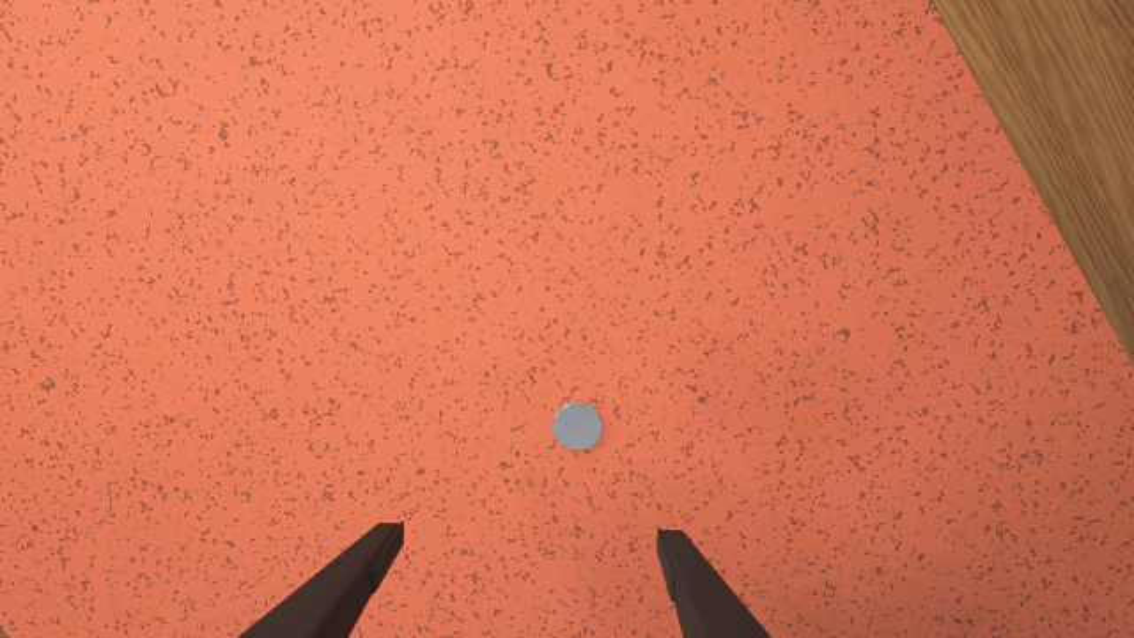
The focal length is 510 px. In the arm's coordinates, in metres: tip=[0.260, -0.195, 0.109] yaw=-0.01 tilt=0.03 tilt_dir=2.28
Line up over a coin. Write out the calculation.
Coin: at (576, 426)
Where the gripper would land: (553, 415)
Error right in the picture ≈ 0.011 m
Error up in the picture ≈ -0.004 m
Picture right, in the arm's axes = (cos(yaw), sin(yaw)) = (cos(-0.01), sin(-0.01)) = (1.000, -0.010)
Picture up, in the arm's axes = (-sin(yaw), cos(yaw)) = (0.010, 1.000)
Move = error right * picture right + error up * picture up = 0.011 * (1.000, -0.010) + (-0.004) * (0.010, 1.000) = (0.011, -0.004) m
Goal = tip + move = (0.260, -0.195) + (0.011, -0.004) = (0.271, -0.199) m
Distance to move = sqrt(0.011^2 + (-0.004)^2) = 0.012 m
Lined up before the move (within 0.02 m)? 0.012 < 0.02, so yes
